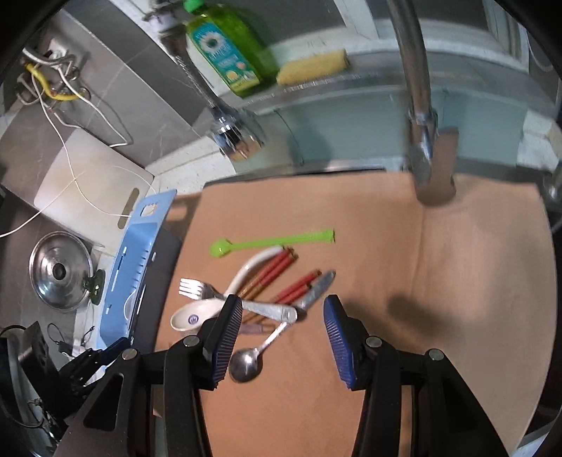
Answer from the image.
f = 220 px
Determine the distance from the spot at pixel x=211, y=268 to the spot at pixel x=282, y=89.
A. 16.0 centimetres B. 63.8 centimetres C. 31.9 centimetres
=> C
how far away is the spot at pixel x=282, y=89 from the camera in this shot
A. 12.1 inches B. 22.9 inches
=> A
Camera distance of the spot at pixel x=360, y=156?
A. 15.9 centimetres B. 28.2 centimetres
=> B
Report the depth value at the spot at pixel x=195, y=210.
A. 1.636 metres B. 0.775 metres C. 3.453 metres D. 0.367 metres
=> D
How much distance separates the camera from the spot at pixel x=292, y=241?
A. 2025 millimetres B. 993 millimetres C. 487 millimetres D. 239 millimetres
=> D
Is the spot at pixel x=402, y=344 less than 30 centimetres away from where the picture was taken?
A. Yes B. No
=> A
